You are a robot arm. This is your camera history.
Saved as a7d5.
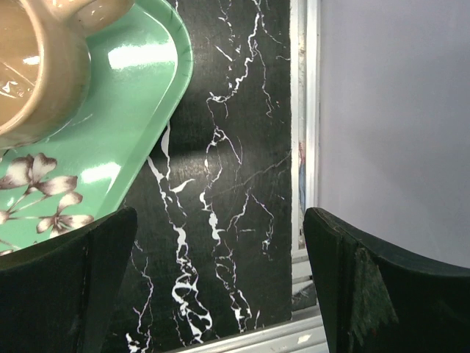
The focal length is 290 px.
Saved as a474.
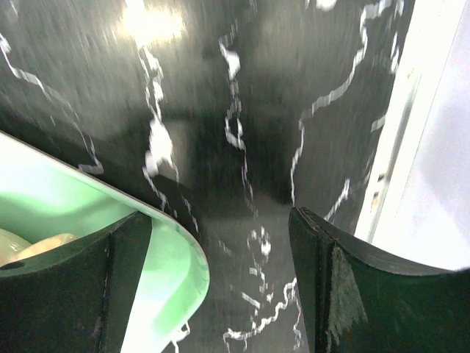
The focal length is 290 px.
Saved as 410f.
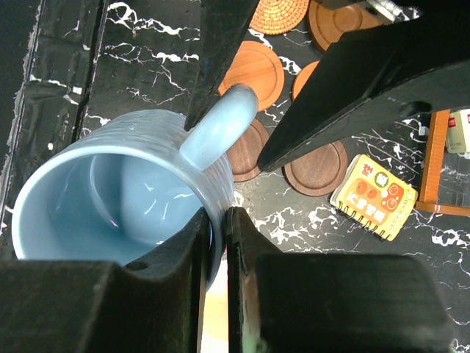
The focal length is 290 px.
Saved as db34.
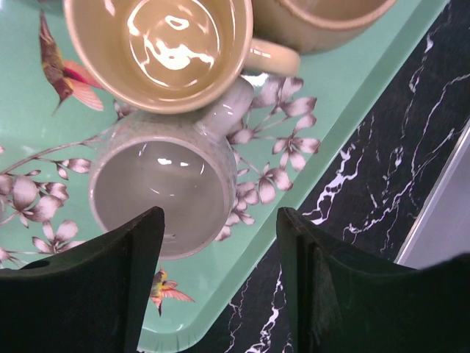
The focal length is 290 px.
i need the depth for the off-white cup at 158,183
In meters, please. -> Approximately 0.248 m
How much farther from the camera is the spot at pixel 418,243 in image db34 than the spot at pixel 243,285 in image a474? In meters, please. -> 0.134 m
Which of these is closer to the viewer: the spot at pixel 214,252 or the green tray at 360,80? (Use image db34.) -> The green tray at 360,80
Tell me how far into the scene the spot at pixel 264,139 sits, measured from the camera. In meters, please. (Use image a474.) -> Approximately 0.141 m
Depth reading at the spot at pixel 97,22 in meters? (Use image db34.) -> Approximately 0.143 m
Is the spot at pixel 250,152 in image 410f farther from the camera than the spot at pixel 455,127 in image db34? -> Yes
